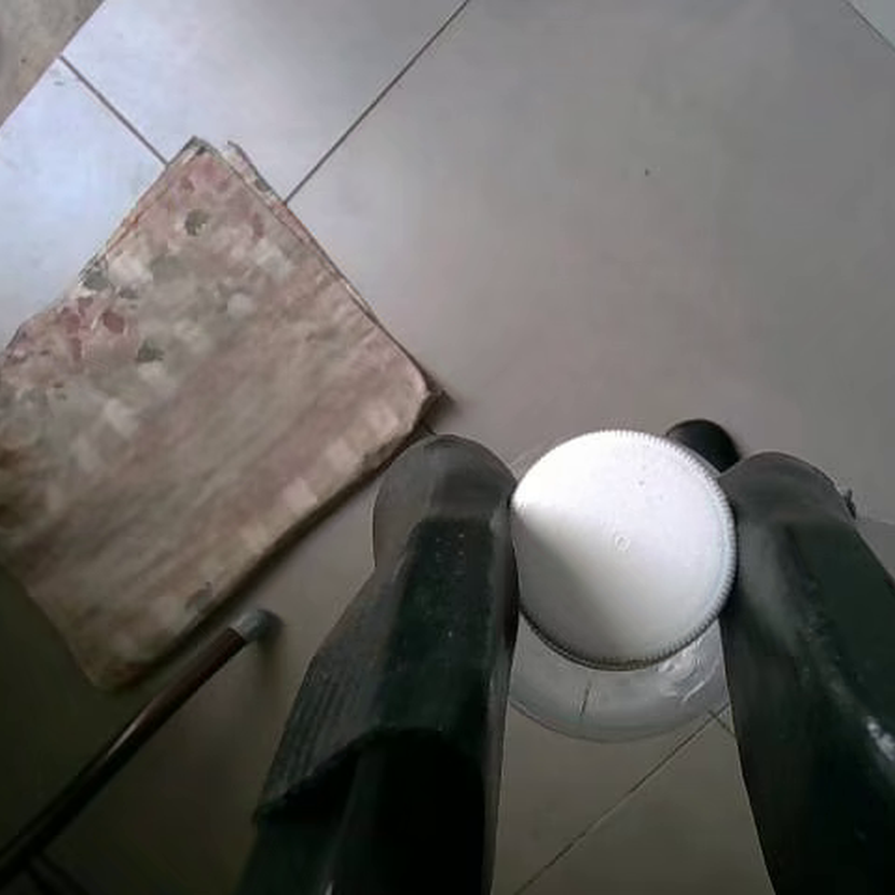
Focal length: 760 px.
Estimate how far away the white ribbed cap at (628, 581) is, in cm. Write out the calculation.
Actual size ≈ 2.6 cm
Edges: (610, 430), (639, 664)
Size in the image = √((639 − 610)² + (664 − 430)²) = 236 px
Depth = focal length × actual size ÷ size in the image = 760 × 2.6 ÷ 236 = 8.4 cm
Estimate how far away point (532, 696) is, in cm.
10.1
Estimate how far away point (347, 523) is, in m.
0.681
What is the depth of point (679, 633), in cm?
8.1
